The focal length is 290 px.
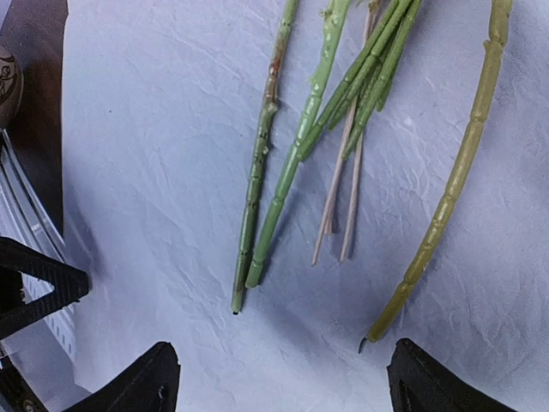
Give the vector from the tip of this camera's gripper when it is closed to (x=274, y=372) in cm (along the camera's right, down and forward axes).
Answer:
(-0.4, 2.7, 3.3)

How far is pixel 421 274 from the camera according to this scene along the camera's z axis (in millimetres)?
93

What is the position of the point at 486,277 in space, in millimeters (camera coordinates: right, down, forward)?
(78, 27, 88)

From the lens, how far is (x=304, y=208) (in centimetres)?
11.2

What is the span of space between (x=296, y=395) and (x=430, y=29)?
0.171 meters

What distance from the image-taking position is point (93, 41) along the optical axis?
0.513 ft

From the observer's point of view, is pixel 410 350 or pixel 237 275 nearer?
pixel 410 350

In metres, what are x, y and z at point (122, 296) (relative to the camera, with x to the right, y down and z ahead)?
(-0.100, 0.059, 0.162)

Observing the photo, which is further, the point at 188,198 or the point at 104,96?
the point at 104,96

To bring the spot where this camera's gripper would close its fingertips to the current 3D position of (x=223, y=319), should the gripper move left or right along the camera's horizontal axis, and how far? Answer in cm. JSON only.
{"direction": "left", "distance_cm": 2.8}

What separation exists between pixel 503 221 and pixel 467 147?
0.106ft

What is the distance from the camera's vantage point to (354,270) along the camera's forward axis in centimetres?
10.7

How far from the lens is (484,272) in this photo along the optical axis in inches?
3.46

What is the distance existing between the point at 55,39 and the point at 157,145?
194 millimetres

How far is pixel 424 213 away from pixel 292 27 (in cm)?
8.9

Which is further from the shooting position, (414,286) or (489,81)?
(414,286)

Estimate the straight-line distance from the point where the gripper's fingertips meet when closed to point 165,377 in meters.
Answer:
0.042

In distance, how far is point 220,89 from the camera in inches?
4.72

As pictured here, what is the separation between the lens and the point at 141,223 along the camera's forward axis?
0.481 ft

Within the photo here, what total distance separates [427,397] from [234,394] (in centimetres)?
11.1

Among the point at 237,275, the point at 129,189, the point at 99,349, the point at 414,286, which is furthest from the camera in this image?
the point at 99,349

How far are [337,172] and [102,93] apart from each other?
0.154 m

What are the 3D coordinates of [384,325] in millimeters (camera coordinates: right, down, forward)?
(41, 47, 101)

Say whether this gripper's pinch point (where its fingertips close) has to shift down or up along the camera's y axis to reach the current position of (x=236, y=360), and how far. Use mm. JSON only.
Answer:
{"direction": "down", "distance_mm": 25}

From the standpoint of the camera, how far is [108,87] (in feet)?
0.493

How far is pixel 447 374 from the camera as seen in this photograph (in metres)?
0.062

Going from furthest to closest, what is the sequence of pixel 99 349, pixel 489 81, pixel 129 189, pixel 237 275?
pixel 99 349 → pixel 129 189 → pixel 237 275 → pixel 489 81
